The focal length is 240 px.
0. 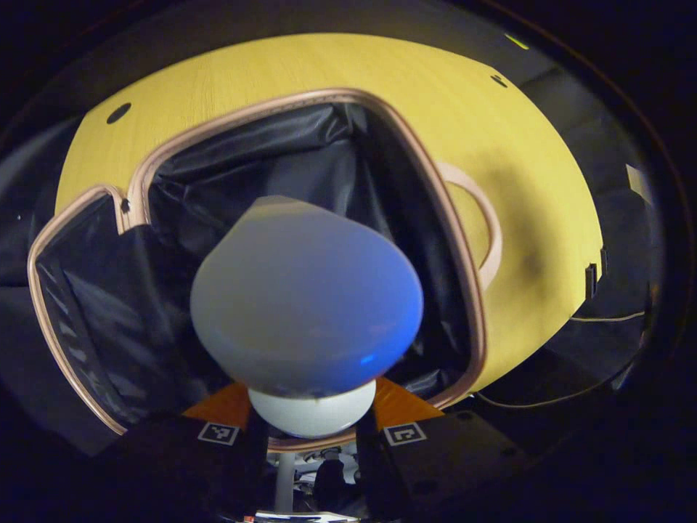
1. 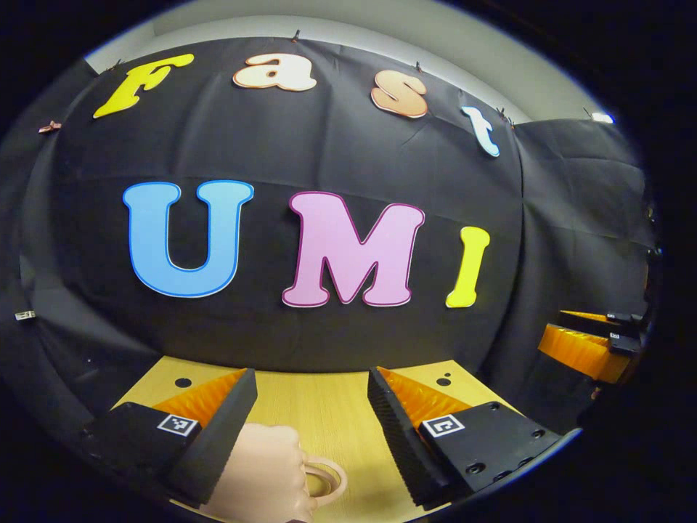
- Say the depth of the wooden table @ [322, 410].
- The depth of the wooden table @ [322, 410] is 17.0 inches.
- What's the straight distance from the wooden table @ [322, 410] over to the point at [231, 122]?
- Between the wooden table @ [322, 410] and the point at [231, 122], the distance is 30.4 inches.
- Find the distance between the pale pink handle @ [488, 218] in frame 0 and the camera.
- Relative to the camera, the pale pink handle @ [488, 218] in frame 0 sits at a depth of 10.0 inches.
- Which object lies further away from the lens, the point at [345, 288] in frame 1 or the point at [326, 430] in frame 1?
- Of the pair the point at [345, 288] in frame 1 and the point at [326, 430] in frame 1, the one farther out is the point at [345, 288] in frame 1.
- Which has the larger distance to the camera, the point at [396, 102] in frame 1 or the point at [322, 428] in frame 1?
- Of the point at [396, 102] in frame 1 and the point at [322, 428] in frame 1, the more distant from the viewpoint is the point at [396, 102] in frame 1.
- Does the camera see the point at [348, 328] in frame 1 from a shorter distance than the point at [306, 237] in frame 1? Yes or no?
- No.
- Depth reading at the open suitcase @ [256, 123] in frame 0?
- From where the picture was taken, the open suitcase @ [256, 123] in frame 0 is about 5.8 inches away.
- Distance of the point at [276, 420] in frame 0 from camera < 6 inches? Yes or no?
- Yes.
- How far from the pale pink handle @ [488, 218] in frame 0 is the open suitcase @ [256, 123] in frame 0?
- The real-world distance between the open suitcase @ [256, 123] in frame 0 and the pale pink handle @ [488, 218] in frame 0 is approximately 11.0 inches.
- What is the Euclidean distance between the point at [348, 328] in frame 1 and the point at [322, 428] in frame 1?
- In the real scene, the point at [348, 328] in frame 1 and the point at [322, 428] in frame 1 are separated by 11.5 inches, point to point.
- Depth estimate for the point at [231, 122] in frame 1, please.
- The estimated depth of the point at [231, 122] in frame 1 from the camera is 15.4 inches.
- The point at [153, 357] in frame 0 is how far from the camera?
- The point at [153, 357] in frame 0 is at a depth of 5.1 inches.
